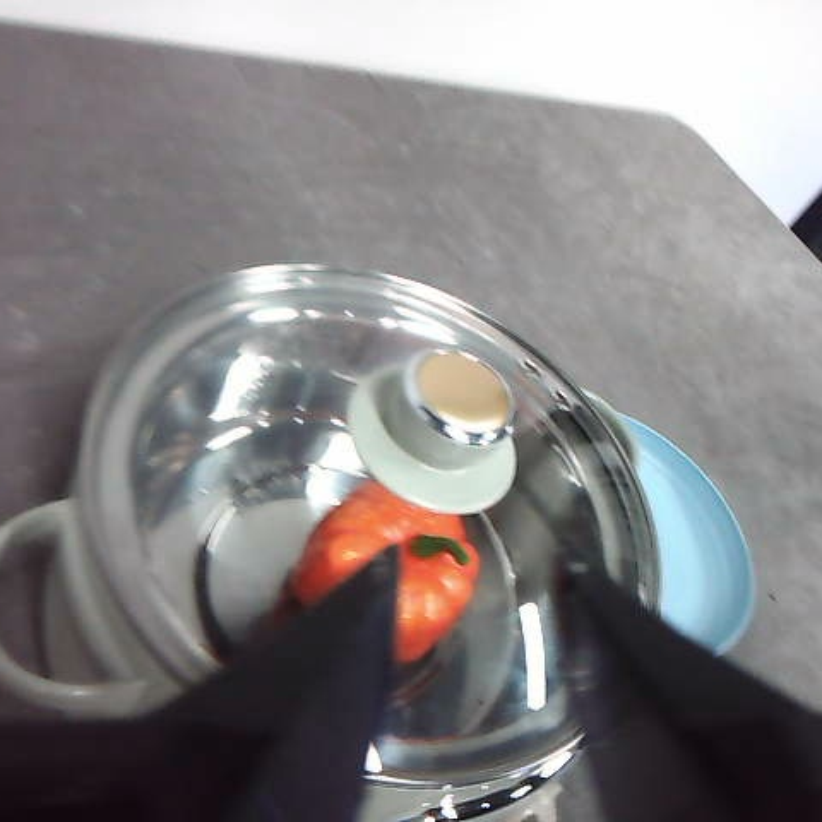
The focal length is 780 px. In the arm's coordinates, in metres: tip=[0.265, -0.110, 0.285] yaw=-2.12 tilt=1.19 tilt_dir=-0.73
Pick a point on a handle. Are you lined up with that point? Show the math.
Handle: at (41, 523)
Where the gripper would land if lowered vertically: below the image
Offset right in the image ~ -0.096 m
Offset up in the image ~ 0.086 m
Image right, in the arm's axes = (cos(yaw), sin(yaw)) = (cos(-2.12), sin(-2.12)) = (-0.522, -0.853)
Image up, in the arm's axes = (-sin(yaw), cos(yaw)) = (0.853, -0.522)
Move = offset right * image right + offset up * image up = -0.096 * (-0.522, -0.853) + 0.086 * (0.853, -0.522) = (0.123, 0.037) m
New position = tip + move = (0.265, -0.110) + (0.123, 0.037) = (0.388, -0.073) m
Length of the move = sqrt(0.123**2 + 0.037**2) = 0.128 m
Lined up (within 0.02 m)? 0.128 >= 0.02, so no
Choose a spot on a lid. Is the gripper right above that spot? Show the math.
Lid: at (285, 384)
Where the gripper would land if lowered vertically: below the image
Offset right in the image ~ -0.029 m
Offset up in the image ~ 0.207 m
Image right, in the arm's axes = (cos(yaw), sin(yaw)) = (cos(-2.12), sin(-2.12)) = (-0.522, -0.853)
Image up, in the arm's axes = (-sin(yaw), cos(yaw)) = (0.853, -0.522)
Move = offset right * image right + offset up * image up = -0.029 * (-0.522, -0.853) + 0.207 * (0.853, -0.522) = (0.192, -0.083) m
New position = tip + move = (0.265, -0.110) + (0.192, -0.083) = (0.457, -0.193) m
Length of the move = sqrt(0.192**2 + (-0.083)**2) = 0.209 m
Lined up (within 0.02 m)? 0.209 >= 0.02, so no
